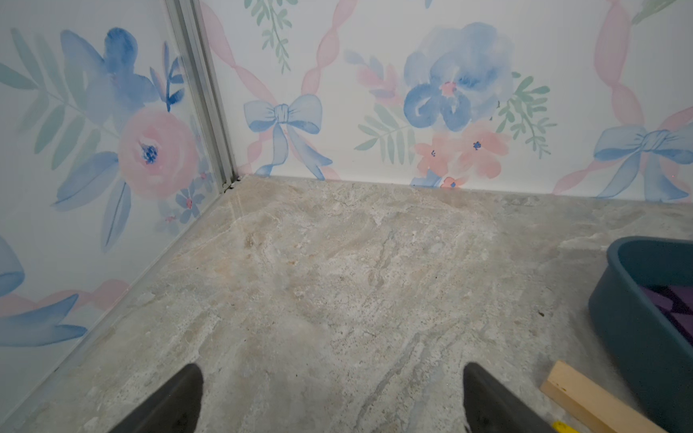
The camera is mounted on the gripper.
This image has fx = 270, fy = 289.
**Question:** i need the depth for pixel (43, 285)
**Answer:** It's 249 millimeters away.

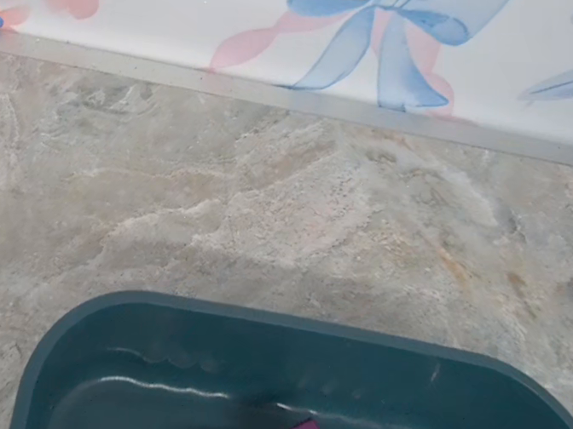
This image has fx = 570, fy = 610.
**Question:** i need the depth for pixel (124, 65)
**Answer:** It's 389 millimeters away.

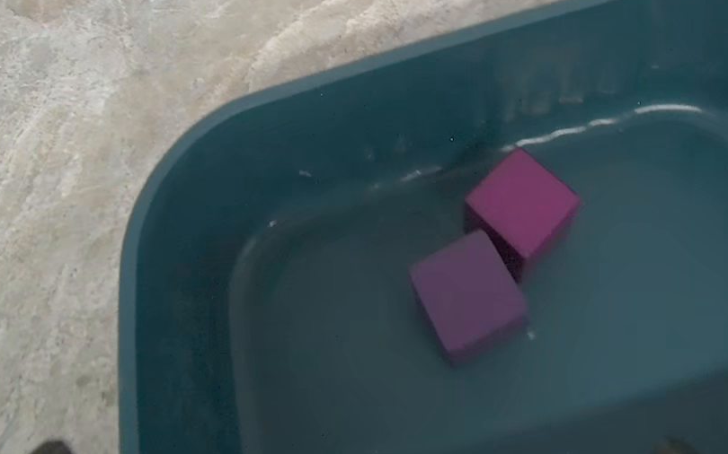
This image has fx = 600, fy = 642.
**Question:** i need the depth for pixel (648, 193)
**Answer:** It's 233 millimeters away.

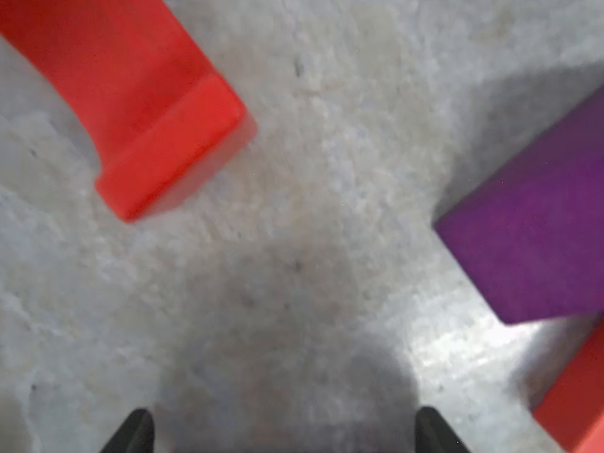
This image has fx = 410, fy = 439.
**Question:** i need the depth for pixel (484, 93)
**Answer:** It's 93 millimeters away.

